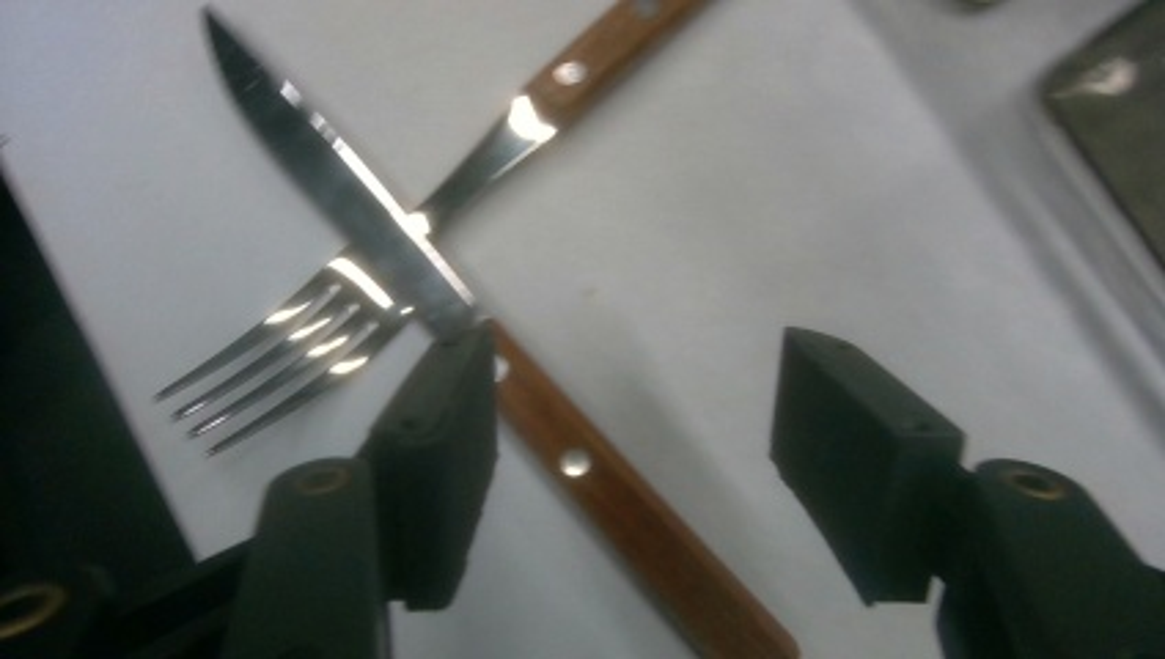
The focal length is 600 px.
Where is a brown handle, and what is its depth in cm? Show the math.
Location: (729, 627)
Edge pixels: (602, 529), (649, 486)
Span in pixels = sqrt((649 - 602)^2 + (529 - 486)^2) = 64 px
Physical span: about 1.4 cm
Depth = focal length * physical span / span in pixels = 600 * 1.4 / 64 = 13.1 cm
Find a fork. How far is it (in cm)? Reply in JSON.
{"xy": [309, 347], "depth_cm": 14.3}
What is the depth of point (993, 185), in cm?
15.7
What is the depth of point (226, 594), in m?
0.062
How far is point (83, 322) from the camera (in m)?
0.142
